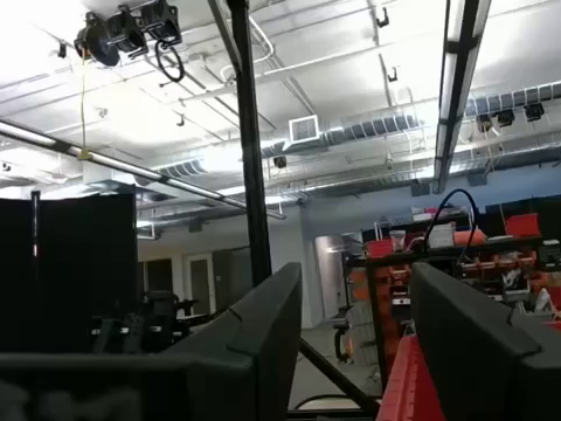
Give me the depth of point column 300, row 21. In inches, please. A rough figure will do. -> 113 inches
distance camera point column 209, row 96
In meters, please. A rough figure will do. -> 3.76 meters
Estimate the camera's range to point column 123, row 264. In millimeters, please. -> 2132 millimeters
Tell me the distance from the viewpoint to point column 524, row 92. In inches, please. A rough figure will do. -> 135 inches
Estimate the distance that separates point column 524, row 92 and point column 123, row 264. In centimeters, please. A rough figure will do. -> 372 centimeters
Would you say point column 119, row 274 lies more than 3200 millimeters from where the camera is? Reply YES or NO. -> NO
